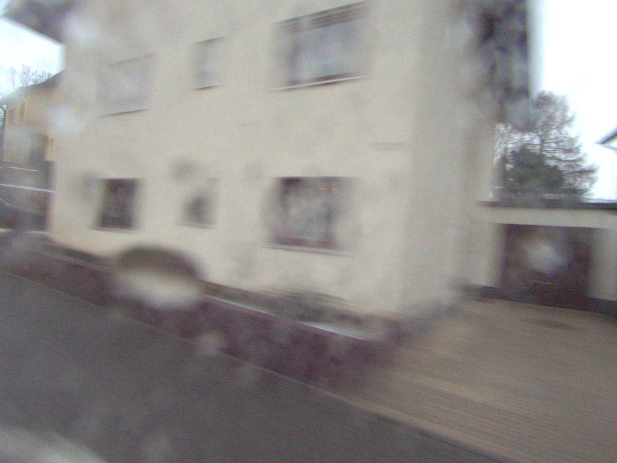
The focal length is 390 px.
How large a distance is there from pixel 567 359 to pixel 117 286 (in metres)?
6.58

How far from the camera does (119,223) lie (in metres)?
8.74

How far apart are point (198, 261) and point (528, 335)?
613cm

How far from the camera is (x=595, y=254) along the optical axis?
10.5 m

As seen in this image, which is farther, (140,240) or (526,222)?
(526,222)

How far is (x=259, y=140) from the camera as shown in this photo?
6.72m

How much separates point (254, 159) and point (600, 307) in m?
9.76

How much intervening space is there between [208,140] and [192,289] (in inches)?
119

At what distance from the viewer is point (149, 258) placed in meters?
7.02

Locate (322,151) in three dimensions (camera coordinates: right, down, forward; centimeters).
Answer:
(21, -120, 614)

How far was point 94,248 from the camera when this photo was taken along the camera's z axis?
352 inches

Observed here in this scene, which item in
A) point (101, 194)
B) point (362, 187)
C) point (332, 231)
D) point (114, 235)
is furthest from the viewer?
point (101, 194)

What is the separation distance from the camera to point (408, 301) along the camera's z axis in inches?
210

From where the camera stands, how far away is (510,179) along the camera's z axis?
136 feet

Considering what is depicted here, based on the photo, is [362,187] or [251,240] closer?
[362,187]

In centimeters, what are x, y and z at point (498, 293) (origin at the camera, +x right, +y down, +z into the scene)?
(555, 175, 1150)

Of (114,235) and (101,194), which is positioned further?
(101,194)

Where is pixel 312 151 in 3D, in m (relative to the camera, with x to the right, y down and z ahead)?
(0.06, -1.21, 6.19)

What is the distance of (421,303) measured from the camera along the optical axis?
18.2 feet

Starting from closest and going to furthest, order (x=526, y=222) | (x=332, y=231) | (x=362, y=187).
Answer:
1. (x=362, y=187)
2. (x=332, y=231)
3. (x=526, y=222)

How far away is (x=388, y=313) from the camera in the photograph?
5.45m

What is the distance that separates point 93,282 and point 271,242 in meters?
2.82

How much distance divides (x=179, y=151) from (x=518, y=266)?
9.59 m
